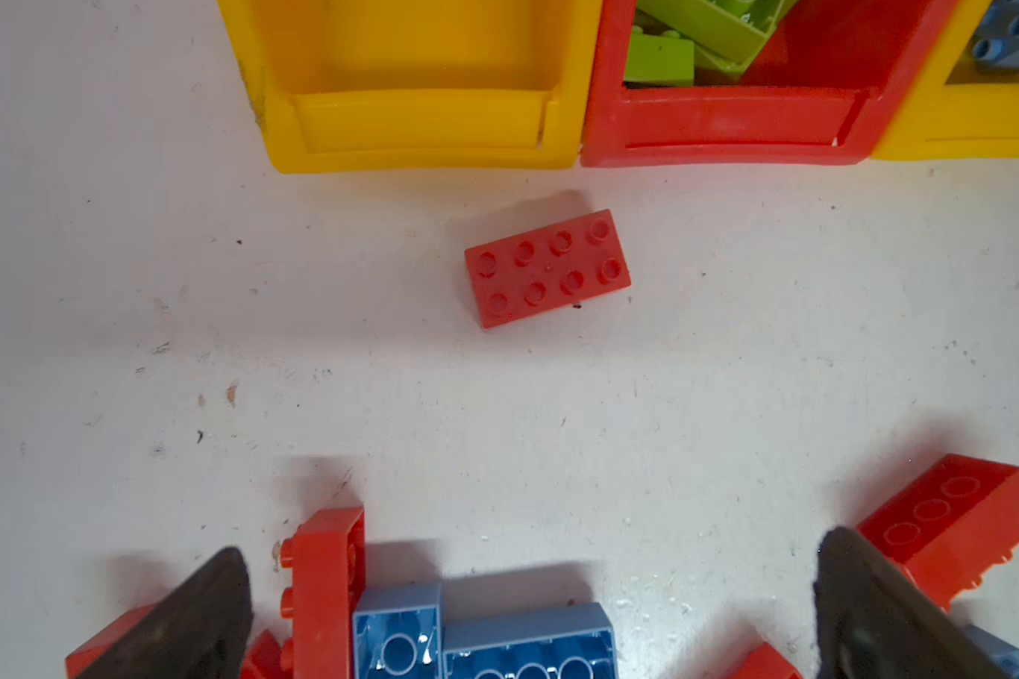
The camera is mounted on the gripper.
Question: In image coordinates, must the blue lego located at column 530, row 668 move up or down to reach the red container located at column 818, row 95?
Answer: Up

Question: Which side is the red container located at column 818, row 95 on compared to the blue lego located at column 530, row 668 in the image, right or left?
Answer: Right

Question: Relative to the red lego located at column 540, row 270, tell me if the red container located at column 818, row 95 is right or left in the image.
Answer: Right

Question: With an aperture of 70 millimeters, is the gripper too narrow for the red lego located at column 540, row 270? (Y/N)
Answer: N

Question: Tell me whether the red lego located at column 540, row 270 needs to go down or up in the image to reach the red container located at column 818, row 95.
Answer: Up

